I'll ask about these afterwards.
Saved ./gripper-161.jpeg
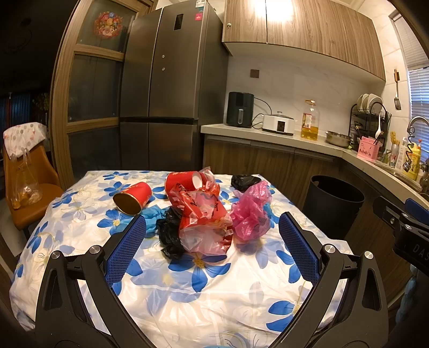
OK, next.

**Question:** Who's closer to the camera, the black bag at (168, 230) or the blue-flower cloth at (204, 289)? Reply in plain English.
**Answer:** The blue-flower cloth is in front.

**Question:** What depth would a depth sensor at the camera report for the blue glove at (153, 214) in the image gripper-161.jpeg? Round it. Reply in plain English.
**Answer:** Approximately 31 cm.

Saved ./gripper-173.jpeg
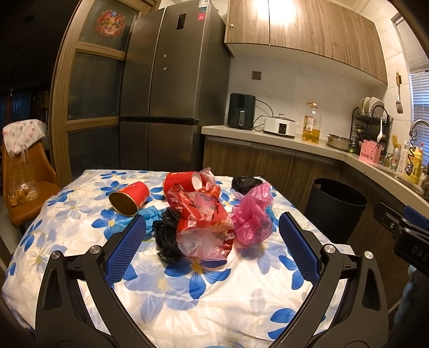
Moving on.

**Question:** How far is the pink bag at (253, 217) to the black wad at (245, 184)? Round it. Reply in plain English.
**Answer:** It's about 25 cm.

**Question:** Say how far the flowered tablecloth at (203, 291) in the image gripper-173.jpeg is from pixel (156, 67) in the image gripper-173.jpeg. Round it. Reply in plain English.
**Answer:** approx 121 cm

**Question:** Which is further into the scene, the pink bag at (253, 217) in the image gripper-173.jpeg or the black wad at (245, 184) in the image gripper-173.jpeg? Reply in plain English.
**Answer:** I think the black wad.

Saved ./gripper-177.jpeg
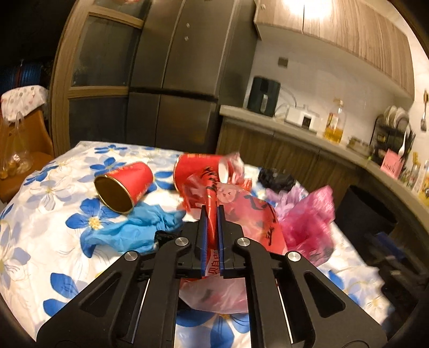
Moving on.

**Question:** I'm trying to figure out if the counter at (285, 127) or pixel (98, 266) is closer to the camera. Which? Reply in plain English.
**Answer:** Pixel (98, 266) is in front.

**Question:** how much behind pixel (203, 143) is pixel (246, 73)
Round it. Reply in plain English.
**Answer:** By about 24 cm.

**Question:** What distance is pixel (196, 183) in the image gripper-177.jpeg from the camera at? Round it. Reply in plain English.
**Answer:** Close to 14 cm.

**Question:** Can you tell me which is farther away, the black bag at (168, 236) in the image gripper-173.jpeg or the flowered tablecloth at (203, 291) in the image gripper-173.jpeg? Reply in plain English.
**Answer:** I think the black bag.

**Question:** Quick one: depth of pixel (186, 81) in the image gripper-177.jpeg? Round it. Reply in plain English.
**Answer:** About 82 cm from the camera.

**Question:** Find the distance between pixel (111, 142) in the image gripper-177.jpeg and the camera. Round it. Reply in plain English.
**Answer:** Depth: 114 cm.

